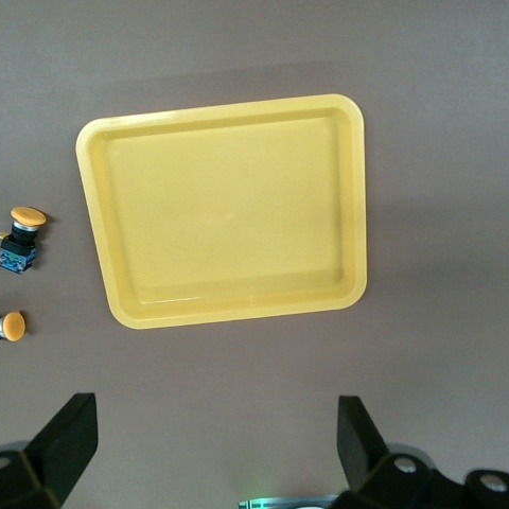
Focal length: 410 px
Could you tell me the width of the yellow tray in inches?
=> 13.0 inches
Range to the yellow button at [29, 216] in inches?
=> 19.6 inches
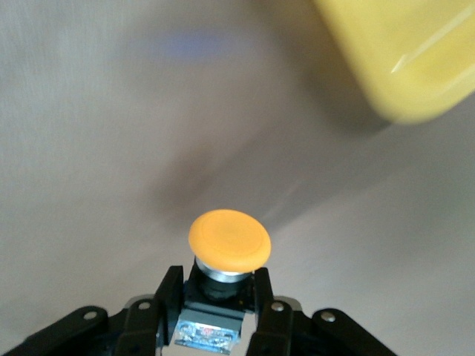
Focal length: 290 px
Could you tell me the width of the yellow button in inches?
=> 1.5 inches
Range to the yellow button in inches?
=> 5.1 inches
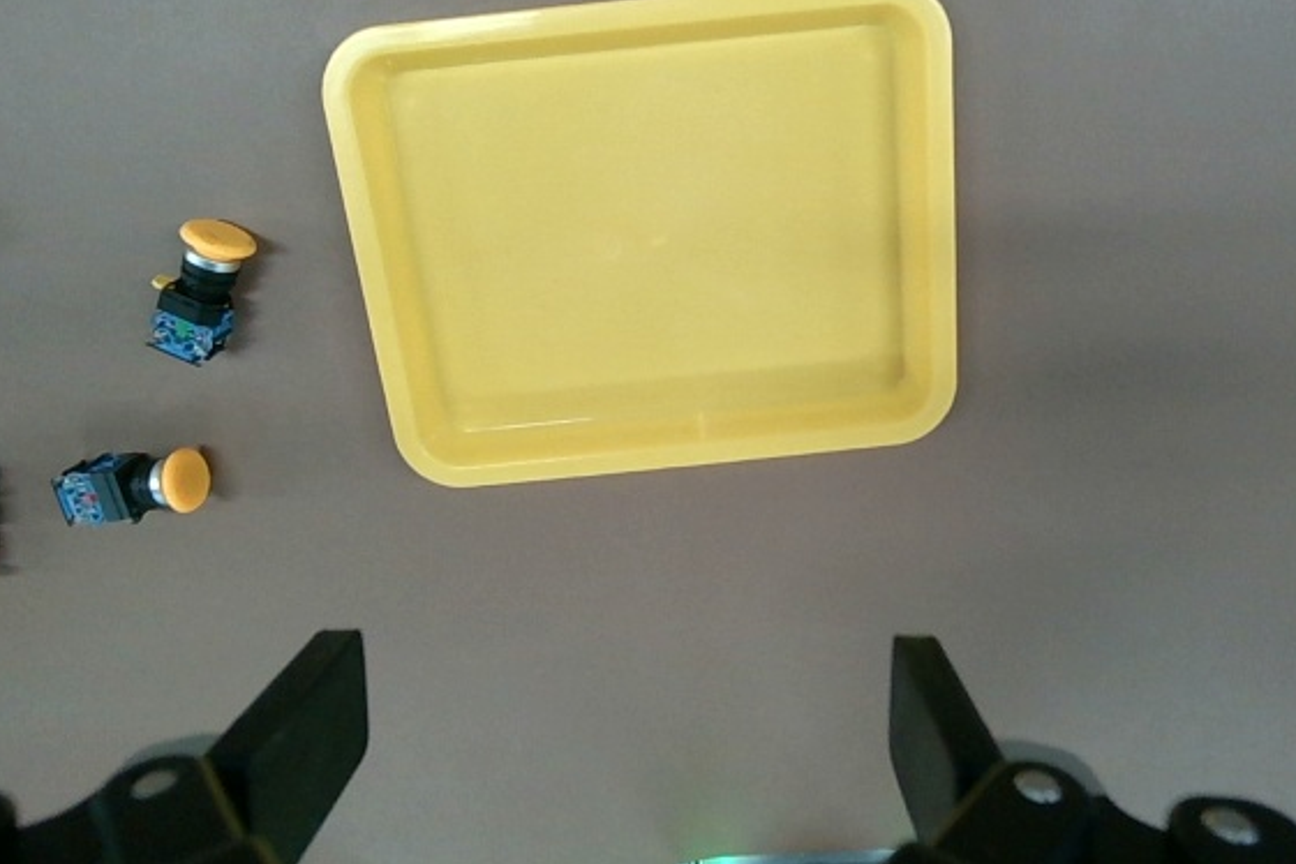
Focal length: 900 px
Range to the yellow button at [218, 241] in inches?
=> 19.5 inches
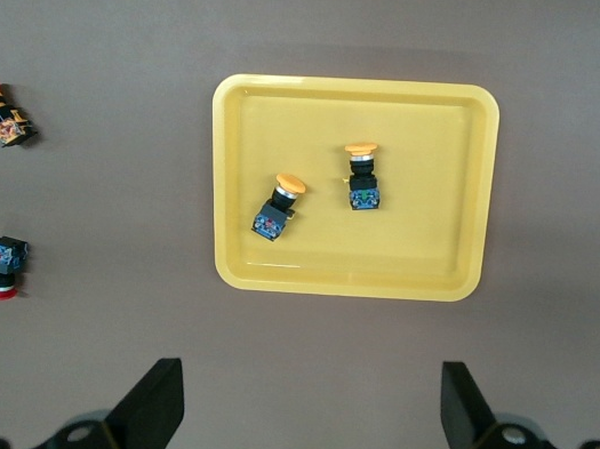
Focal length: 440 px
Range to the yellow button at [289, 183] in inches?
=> 20.9 inches
